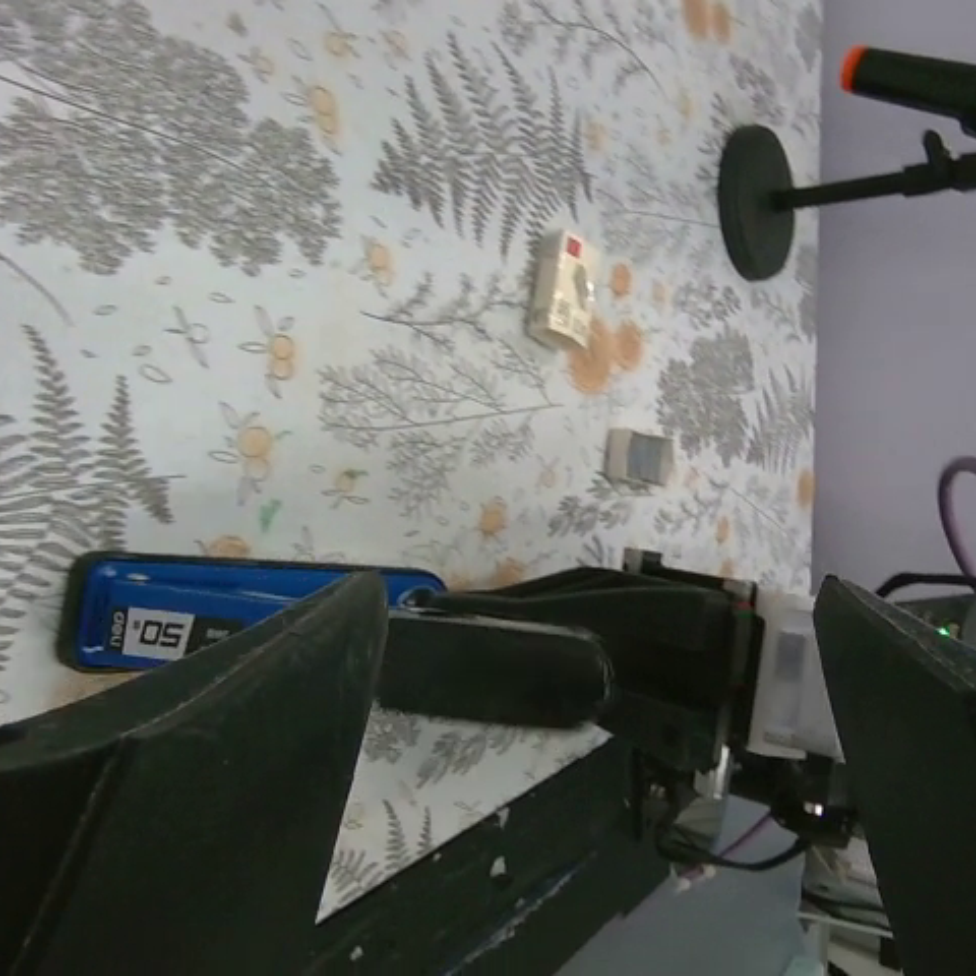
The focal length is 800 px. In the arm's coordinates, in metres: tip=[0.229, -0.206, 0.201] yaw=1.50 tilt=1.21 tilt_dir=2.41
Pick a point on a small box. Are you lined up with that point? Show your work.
Small box: pixel (564, 303)
Where the gripper would land if lowered straight down: (106, 535)
Offset right in the image ≈ 0.206 m
Offset up in the image ≈ 0.102 m
Image right, in the arm's axes = (cos(yaw), sin(yaw)) = (cos(1.50), sin(1.50)) = (0.071, 0.997)
Image up, in the arm's axes = (-sin(yaw), cos(yaw)) = (-0.997, 0.071)
Move = offset right * image right + offset up * image up = 0.206 * (0.071, 0.997) + 0.102 * (-0.997, 0.071) = (-0.087, 0.213) m
New position = tip + move = (0.229, -0.206) + (-0.087, 0.213) = (0.142, 0.007) m
Distance to move = sqrt((-0.087)^2 + 0.213^2) = 0.230 m
Lined up (within 0.02 m)? 0.230 >= 0.02, so no
